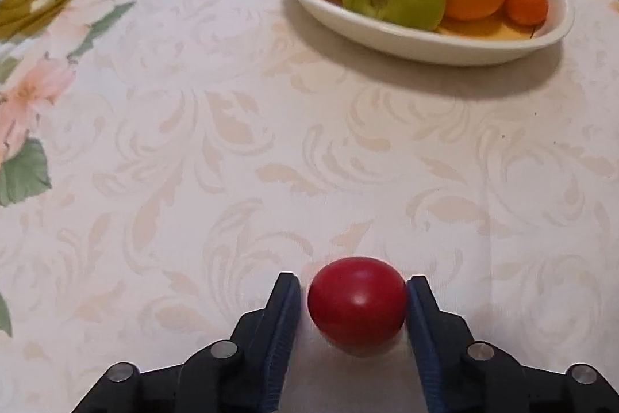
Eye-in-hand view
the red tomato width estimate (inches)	1.3
